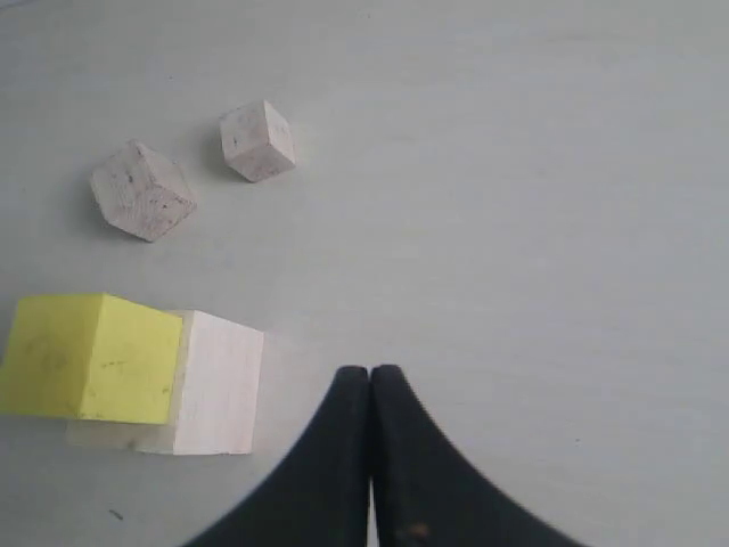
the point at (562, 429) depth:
31.1 cm
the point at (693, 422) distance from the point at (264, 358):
26.0 cm
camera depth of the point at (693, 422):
29.0 cm
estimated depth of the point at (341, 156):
42.0 cm
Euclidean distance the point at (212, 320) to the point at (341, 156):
15.5 cm
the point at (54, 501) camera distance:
42.7 cm
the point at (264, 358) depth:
39.5 cm
